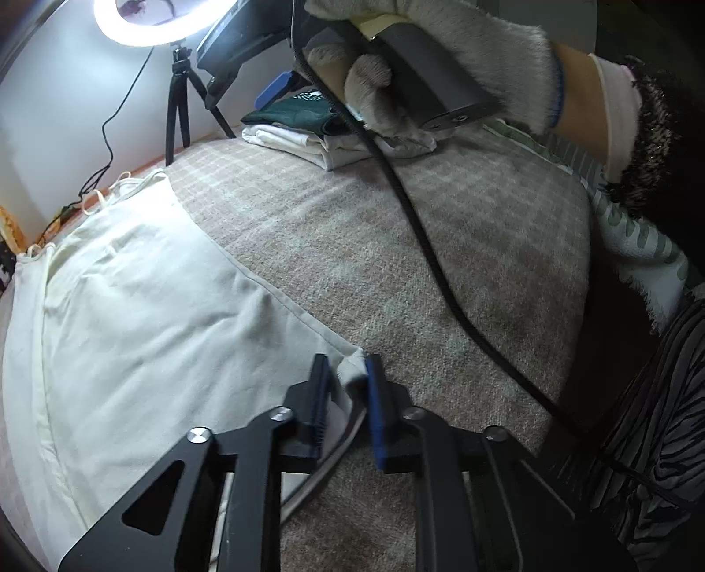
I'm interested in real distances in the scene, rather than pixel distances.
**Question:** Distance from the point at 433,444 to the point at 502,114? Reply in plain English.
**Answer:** The 3D distance between the point at 502,114 and the point at 433,444 comes to 151 mm.

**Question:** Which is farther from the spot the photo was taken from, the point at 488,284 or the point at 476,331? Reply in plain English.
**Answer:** For the point at 488,284 versus the point at 476,331, the deeper object is the point at 488,284.

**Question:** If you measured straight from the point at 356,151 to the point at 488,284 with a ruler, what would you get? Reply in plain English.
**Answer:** The straight-line distance between the point at 356,151 and the point at 488,284 is 193 mm.

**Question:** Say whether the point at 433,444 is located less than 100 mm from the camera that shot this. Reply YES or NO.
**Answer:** YES

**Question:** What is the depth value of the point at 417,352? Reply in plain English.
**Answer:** The distance between the lens and the point at 417,352 is 134 mm.

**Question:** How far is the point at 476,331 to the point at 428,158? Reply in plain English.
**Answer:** The real-world distance between the point at 476,331 and the point at 428,158 is approximately 245 mm.

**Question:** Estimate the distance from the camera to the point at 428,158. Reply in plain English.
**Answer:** By my estimate, the point at 428,158 is 296 mm from the camera.

